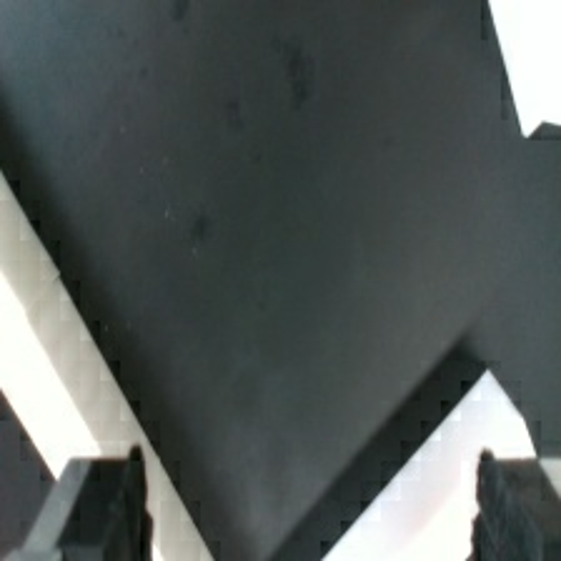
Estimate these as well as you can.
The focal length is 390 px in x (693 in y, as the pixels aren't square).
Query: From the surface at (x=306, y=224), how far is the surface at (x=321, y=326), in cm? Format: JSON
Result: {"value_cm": 3.1}
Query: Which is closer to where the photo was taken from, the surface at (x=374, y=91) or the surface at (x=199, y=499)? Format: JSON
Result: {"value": "surface at (x=374, y=91)"}
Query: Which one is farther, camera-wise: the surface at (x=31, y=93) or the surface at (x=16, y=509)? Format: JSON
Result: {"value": "surface at (x=16, y=509)"}
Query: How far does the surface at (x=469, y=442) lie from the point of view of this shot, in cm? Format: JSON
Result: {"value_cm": 19.4}
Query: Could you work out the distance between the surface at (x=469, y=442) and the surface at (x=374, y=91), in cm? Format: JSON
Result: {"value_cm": 10.6}
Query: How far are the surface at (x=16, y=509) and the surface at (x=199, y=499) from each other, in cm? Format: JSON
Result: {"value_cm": 9.4}
